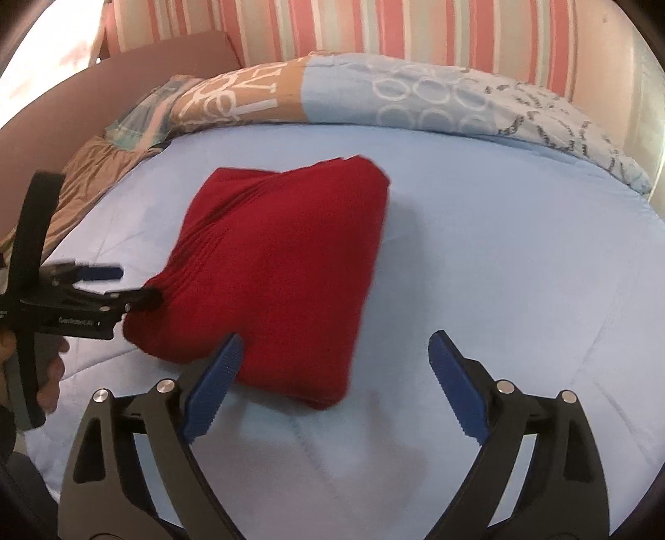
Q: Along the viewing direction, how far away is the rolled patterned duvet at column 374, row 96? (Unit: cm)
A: about 52 cm
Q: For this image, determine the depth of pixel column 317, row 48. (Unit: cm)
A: about 114 cm
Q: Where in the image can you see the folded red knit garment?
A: column 287, row 266
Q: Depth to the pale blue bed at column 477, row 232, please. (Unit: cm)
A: about 28 cm
